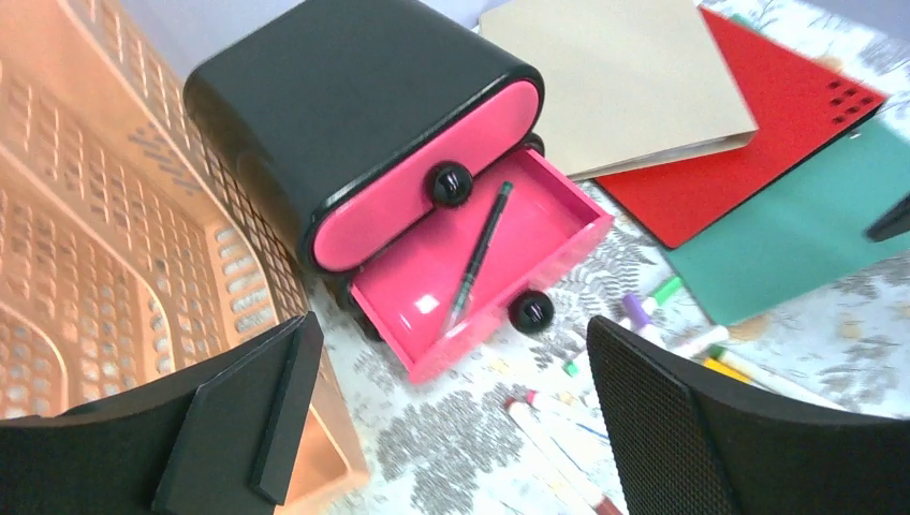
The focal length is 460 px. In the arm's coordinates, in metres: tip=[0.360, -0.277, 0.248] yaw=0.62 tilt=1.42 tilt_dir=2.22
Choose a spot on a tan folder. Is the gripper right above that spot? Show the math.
Tan folder: at (646, 107)
Going straight down, the gripper lands at: (507, 445)
Gap right in the picture ≈ 0.154 m
Gap up in the picture ≈ 0.297 m
Picture right, in the arm's axes = (cos(yaw), sin(yaw)) = (cos(0.62), sin(0.62)) = (0.814, 0.581)
Picture up, in the arm's axes = (-sin(yaw), cos(yaw)) = (-0.581, 0.814)
Move = gap right × picture right + gap up × picture up = 0.154 × (0.814, 0.581) + 0.297 × (-0.581, 0.814) = (-0.047, 0.331) m
Target = tip + move = (0.360, -0.277) + (-0.047, 0.331) = (0.313, 0.054) m
Length of the move = √((-0.047)² + 0.331²) = 0.334 m
Lined up (within 0.02 m)? 0.334 ≥ 0.02, so no
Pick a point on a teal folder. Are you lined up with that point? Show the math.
Teal folder: at (788, 244)
Going straight down, the gripper lands at: (507, 445)
Gap right in the picture ≈ 0.245 m
Gap up in the picture ≈ 0.152 m
Picture right, in the arm's axes = (cos(yaw), sin(yaw)) = (cos(0.62), sin(0.62)) = (0.814, 0.581)
Picture up, in the arm's axes = (-sin(yaw), cos(yaw)) = (-0.581, 0.814)
Move = gap right × picture right + gap up × picture up = 0.245 × (0.814, 0.581) + 0.152 × (-0.581, 0.814) = (0.111, 0.266) m
Target = tip + move = (0.360, -0.277) + (0.111, 0.266) = (0.471, -0.011) m
Length of the move = √(0.111² + 0.266²) = 0.288 m
Lined up (within 0.02 m)? 0.288 ≥ 0.02, so no
